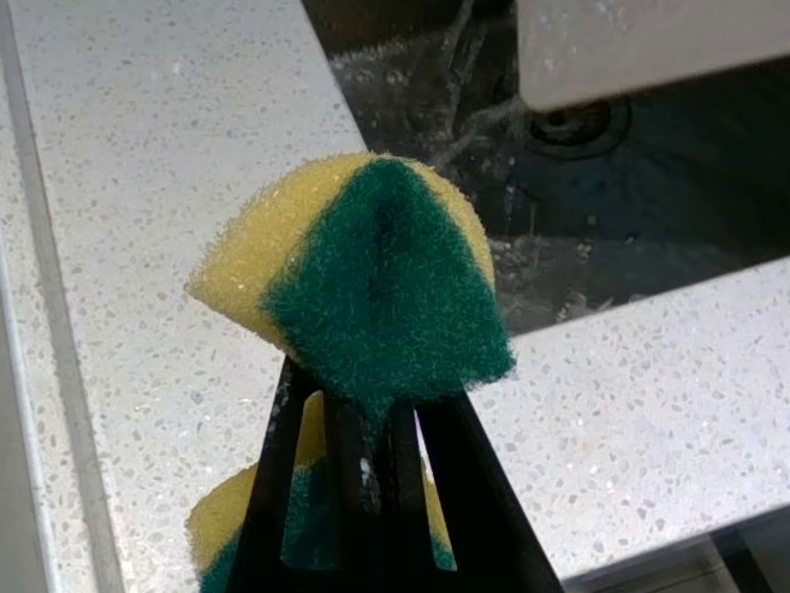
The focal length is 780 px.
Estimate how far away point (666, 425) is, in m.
0.309
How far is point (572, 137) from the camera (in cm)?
67.2
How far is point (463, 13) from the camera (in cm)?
70.1
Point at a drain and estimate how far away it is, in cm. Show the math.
Location: (582, 130)
Opposite edges: (526, 142), (629, 122)
Span in the image = sqrt((629 - 526)^2 + (142 - 122)^2) = 105 px
Real span: about 9.6 cm
Distance from the camera = focal length * real span / span in the image = 780 * 9.6 / 105 = 71.3 cm
